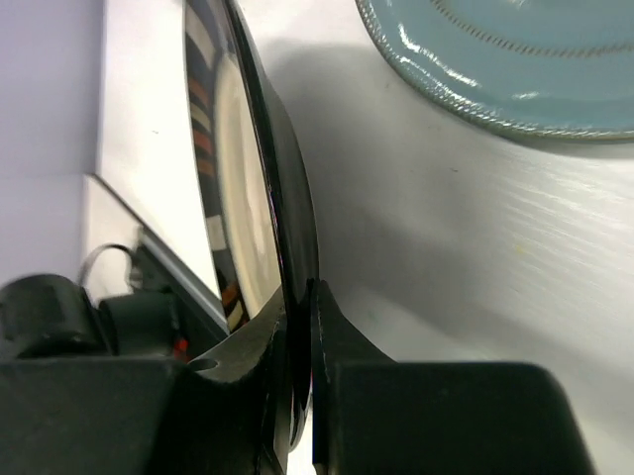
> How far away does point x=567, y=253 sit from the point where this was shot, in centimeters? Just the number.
14.2
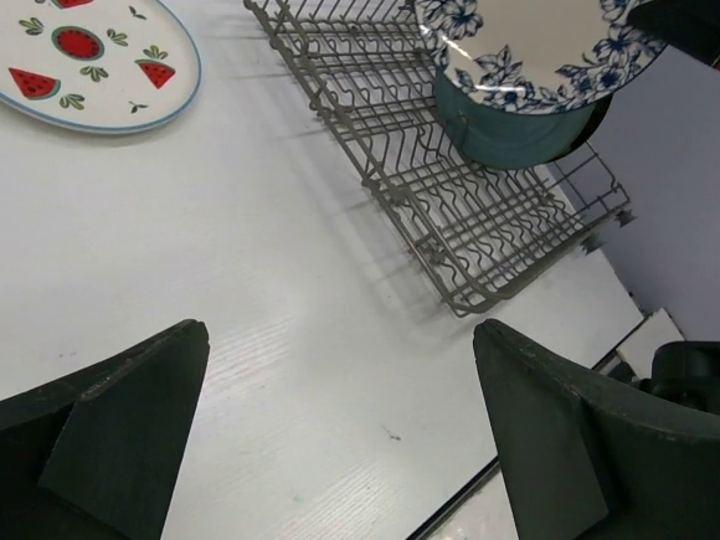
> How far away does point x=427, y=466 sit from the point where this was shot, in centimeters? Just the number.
43.6
